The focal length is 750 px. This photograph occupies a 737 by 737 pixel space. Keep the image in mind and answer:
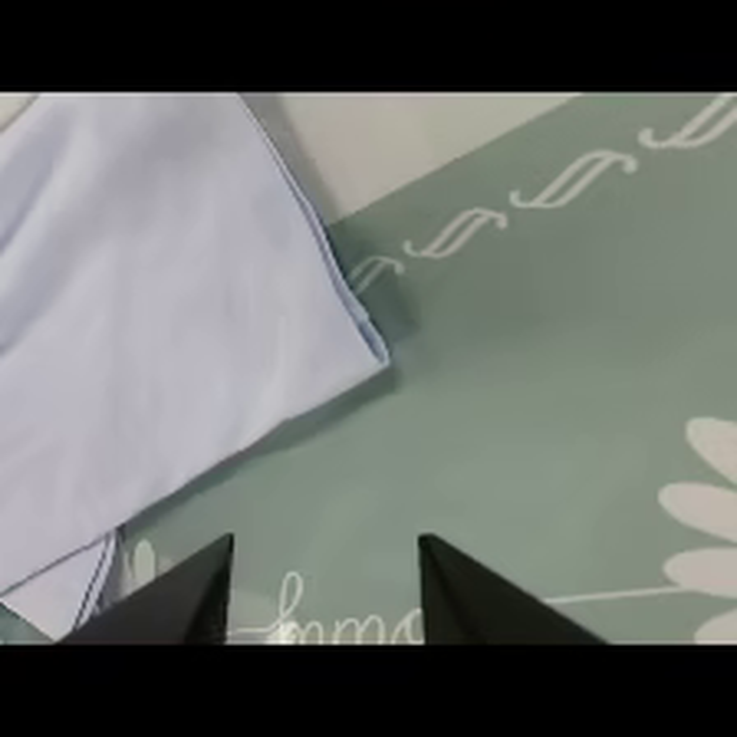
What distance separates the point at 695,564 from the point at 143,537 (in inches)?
9.32

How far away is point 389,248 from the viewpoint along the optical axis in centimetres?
23.7

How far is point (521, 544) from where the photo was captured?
24.1cm

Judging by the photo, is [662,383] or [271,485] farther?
[271,485]

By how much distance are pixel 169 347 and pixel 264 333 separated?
0.05m

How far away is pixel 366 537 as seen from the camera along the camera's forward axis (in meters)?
0.28

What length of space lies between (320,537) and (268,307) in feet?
0.30

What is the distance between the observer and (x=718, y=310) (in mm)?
190

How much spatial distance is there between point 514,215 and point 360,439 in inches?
3.66

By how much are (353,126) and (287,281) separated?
2.22 inches

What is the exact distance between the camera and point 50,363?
35.2cm

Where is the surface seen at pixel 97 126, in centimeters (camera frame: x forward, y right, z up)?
(29.2, -8.6, 11.0)

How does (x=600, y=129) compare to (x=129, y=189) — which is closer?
(x=600, y=129)

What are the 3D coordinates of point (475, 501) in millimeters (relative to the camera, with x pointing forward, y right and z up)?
(246, 51, -30)

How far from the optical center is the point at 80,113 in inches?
11.59

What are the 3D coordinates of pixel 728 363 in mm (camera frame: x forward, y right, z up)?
(192, 104, 12)

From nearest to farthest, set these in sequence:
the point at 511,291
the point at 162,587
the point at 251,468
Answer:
the point at 162,587 → the point at 511,291 → the point at 251,468

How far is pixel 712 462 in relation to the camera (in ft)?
0.66

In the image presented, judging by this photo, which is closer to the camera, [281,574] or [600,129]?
[600,129]

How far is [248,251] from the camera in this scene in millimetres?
269

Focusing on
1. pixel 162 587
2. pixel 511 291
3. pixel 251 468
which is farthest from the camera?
pixel 251 468

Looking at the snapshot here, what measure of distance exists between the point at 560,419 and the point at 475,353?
0.03m

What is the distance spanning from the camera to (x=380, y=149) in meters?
0.23
